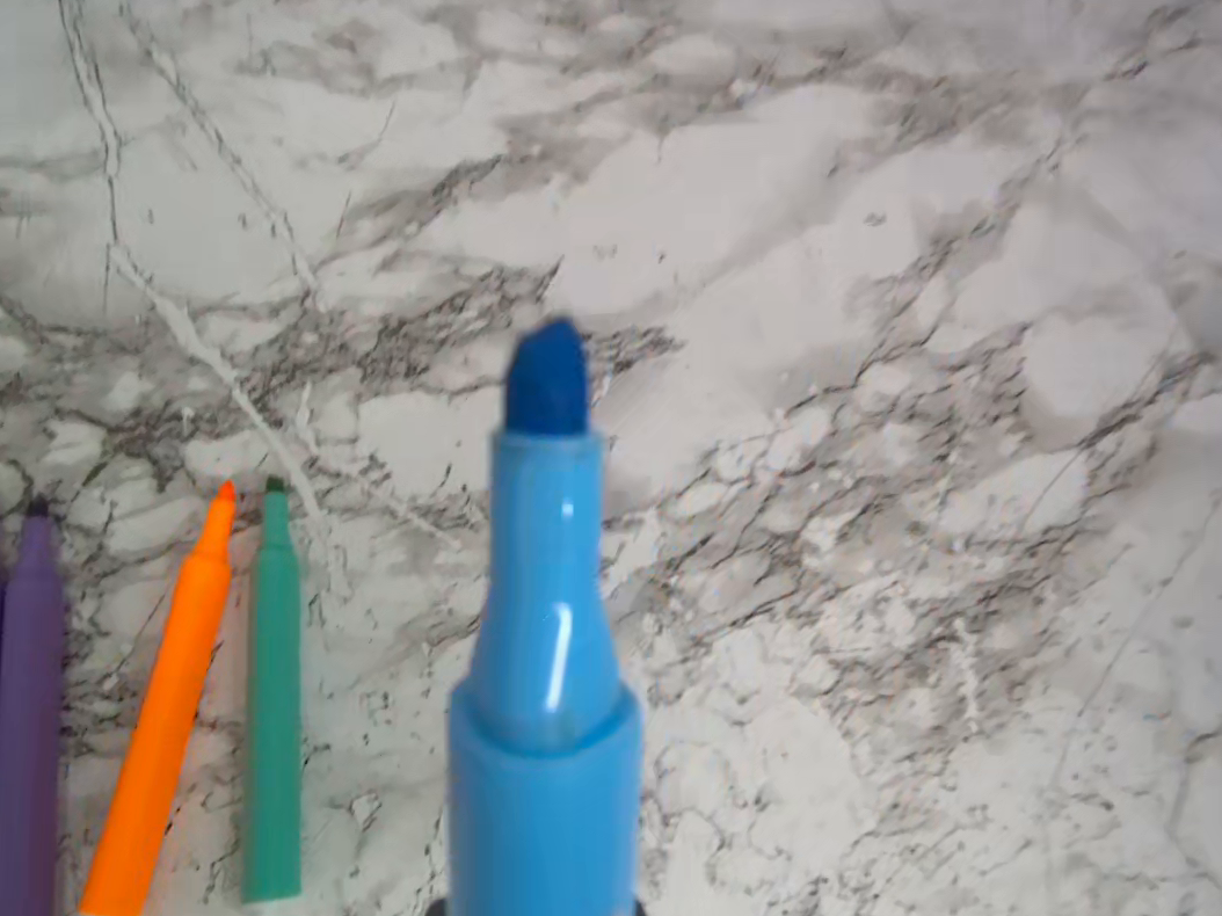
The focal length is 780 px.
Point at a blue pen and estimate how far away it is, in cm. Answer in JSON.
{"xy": [548, 725], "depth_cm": 5.6}
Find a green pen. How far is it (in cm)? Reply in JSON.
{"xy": [270, 802], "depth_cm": 21.6}
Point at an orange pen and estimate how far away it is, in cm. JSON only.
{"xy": [123, 865], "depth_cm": 20.6}
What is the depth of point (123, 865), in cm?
20.6
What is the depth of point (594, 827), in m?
0.06
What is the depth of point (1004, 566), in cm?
28.0
